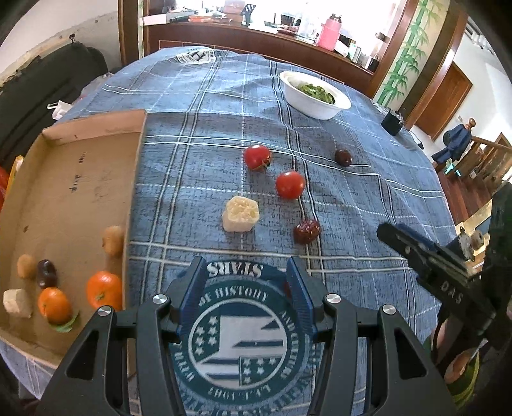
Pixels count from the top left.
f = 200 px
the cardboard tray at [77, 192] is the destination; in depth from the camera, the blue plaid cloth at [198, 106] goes closer
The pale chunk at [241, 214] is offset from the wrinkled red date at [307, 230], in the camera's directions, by 2.6 in to the left, 0.7 in up and 0.4 in back.
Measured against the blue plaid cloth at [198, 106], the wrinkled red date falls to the right in the image.
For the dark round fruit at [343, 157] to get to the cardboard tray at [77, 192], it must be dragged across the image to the left.
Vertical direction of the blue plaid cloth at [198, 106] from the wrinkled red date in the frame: up
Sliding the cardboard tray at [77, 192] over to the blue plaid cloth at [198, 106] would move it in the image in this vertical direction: up.
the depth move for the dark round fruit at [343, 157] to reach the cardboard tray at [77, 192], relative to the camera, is closer
